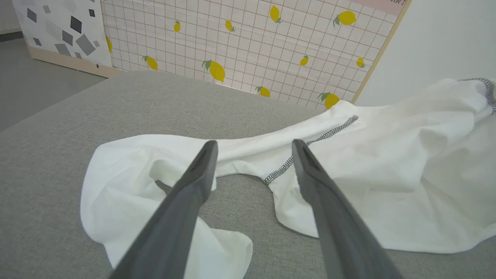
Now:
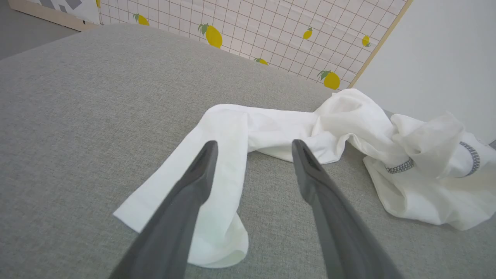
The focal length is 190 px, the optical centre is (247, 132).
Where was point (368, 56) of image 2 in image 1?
[365, 76]
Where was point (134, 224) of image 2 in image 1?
hidden
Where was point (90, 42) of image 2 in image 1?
[110, 93]
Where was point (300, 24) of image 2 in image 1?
[296, 53]
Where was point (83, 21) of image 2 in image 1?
[97, 65]
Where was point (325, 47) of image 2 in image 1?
[322, 71]
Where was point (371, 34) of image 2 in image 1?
[364, 56]
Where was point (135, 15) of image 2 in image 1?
[144, 57]
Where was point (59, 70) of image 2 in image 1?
[84, 123]
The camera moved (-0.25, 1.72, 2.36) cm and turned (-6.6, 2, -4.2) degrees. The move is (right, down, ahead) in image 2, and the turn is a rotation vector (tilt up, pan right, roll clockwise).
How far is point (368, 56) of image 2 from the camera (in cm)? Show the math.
Match in image 1: (365, 76)
Lens distortion: small
Corrected for the turn = (365, 76) rotated by (6.6, -2, 4.2) degrees = (365, 62)
Parallax in y = 62 - 56 = 6 px, too small to triangulate
Estimated depth: about 80.1 cm
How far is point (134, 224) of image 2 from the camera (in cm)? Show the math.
Match in image 1: hidden, so can't triangulate
Estimated depth: about 13.0 cm
